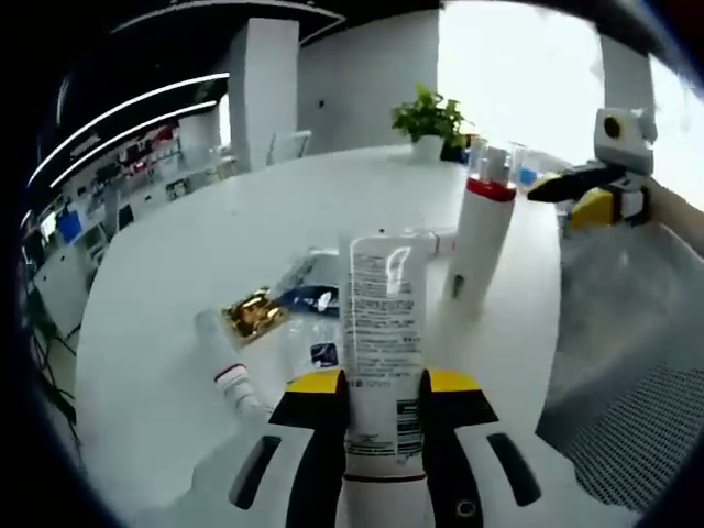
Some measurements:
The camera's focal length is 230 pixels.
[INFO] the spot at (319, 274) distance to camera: 26.8cm
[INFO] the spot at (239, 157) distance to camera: 211.9cm
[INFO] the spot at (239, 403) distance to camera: 12.2cm
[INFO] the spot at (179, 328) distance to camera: 18.6cm
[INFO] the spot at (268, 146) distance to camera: 216.2cm
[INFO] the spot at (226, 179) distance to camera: 80.8cm
